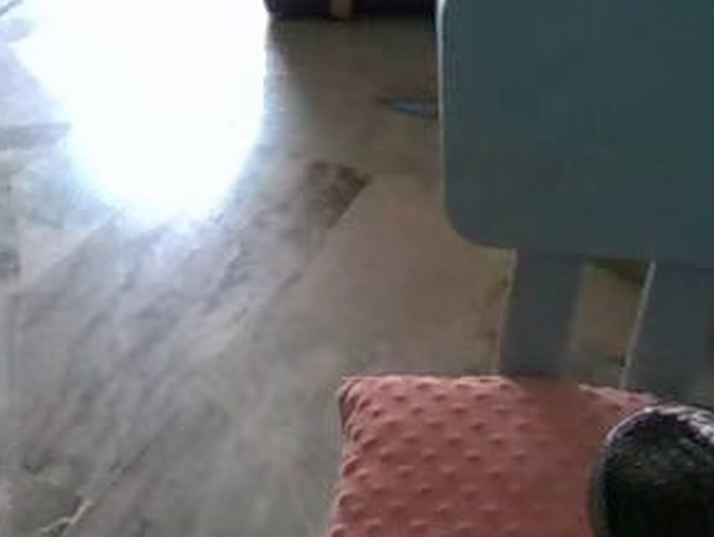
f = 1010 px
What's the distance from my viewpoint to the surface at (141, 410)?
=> 119.6 cm
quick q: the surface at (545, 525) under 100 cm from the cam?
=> yes
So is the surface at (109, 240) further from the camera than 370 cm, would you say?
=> no
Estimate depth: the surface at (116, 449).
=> 114.1 cm
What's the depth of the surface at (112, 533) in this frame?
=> 104.2 cm
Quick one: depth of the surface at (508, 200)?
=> 67.6 cm
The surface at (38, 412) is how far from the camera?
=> 118.3 cm
